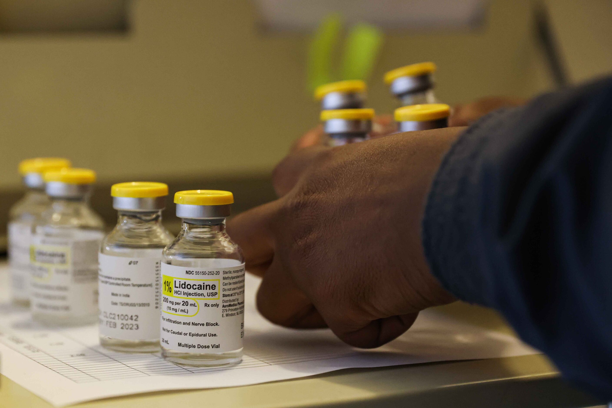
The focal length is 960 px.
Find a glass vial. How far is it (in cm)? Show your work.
Pixel: (203, 285)
Endpoints: (202, 364), (203, 189)
Span in pixels = sqrt((203 - 202)^2 + (364 - 189)^2) = 175 px
Actual span: about 6.1 cm
Depth = focal length * actual span / span in pixels = 960 * 6.1 / 175 = 33.5 cm
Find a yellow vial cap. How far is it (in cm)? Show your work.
Pixel: (204, 197)
Endpoints: (174, 197), (233, 197)
Span in pixels = 233 - 174 = 59 px
Actual span: about 2.0 cm
Depth = focal length * actual span / span in pixels = 960 * 2.0 / 59 = 32.5 cm
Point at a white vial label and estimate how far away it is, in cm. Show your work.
Pixel: (203, 307)
Endpoints: (188, 351), (219, 259)
Span in pixels = sqrt((219 - 188)^2 + (351 - 259)^2) = 97 px
Actual span: about 3.3 cm
Depth = focal length * actual span / span in pixels = 960 * 3.3 / 97 = 32.7 cm
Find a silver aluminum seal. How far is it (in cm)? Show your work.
Pixel: (202, 211)
Endpoints: (176, 211), (229, 211)
Span in pixels = 229 - 176 = 53 px
Actual span: about 1.8 cm
Depth = focal length * actual span / span in pixels = 960 * 1.8 / 53 = 32.6 cm
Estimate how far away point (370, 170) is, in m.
0.32
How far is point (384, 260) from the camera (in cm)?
30.5
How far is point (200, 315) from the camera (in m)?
0.33
